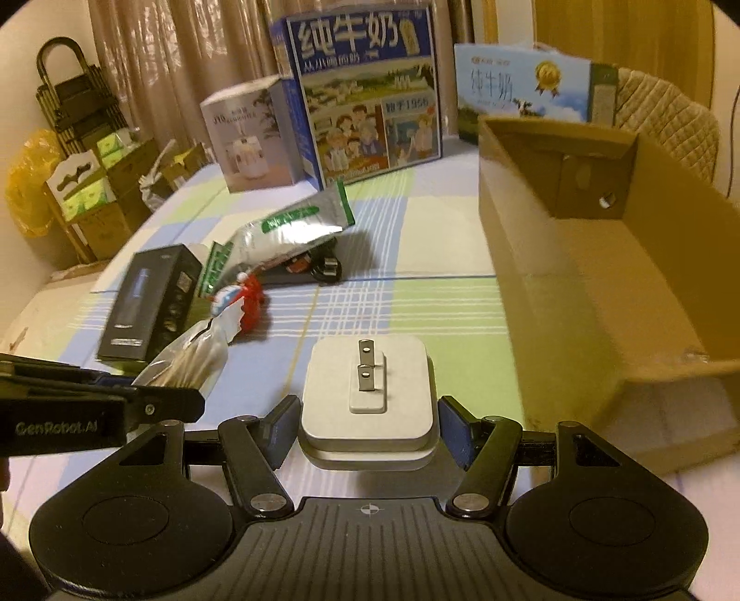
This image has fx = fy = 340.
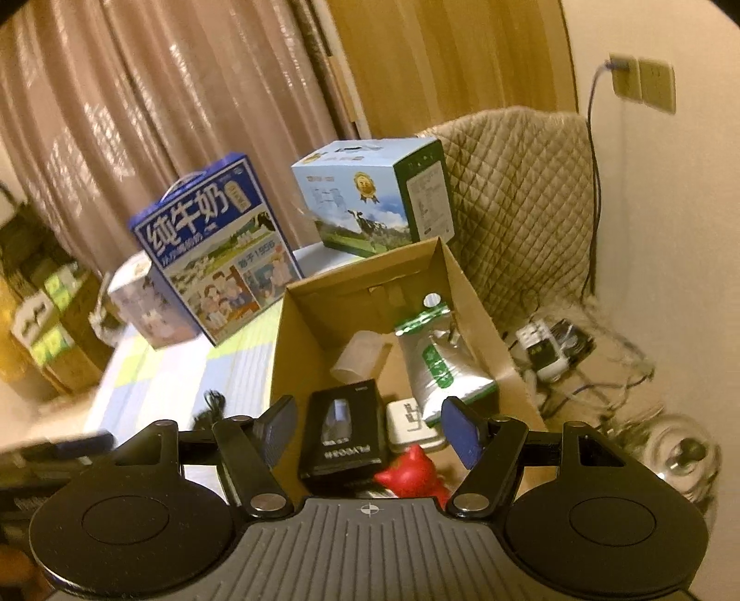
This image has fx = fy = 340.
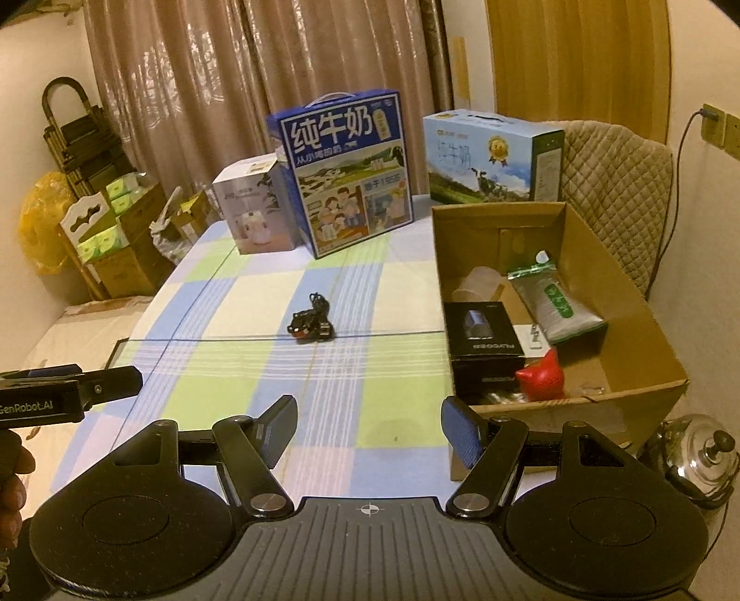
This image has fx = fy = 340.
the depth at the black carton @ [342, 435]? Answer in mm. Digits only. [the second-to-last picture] 330
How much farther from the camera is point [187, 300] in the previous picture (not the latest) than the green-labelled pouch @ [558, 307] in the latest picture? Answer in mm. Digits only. 155
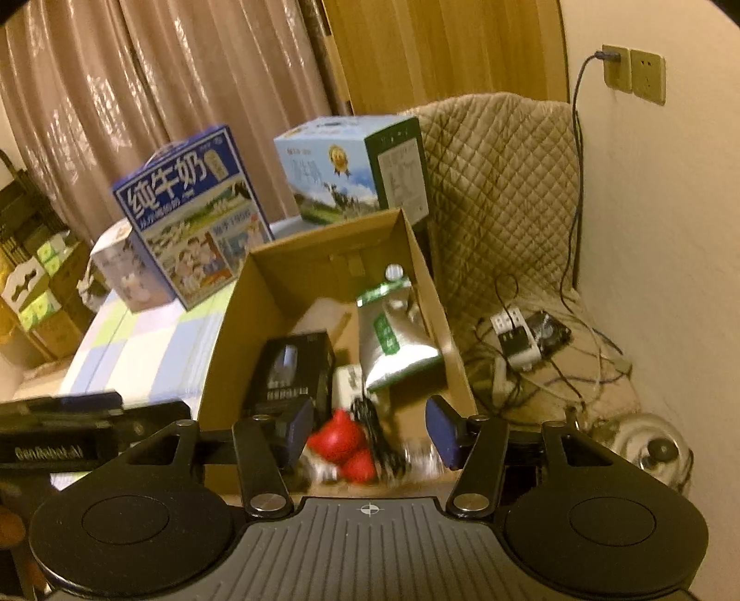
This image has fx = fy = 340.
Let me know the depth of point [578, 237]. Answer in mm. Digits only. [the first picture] 344
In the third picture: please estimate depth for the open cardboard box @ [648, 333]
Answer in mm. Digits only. 257
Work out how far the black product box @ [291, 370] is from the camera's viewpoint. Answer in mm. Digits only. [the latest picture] 361
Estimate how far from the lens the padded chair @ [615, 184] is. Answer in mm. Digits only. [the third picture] 629
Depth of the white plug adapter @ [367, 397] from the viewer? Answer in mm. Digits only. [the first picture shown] 127
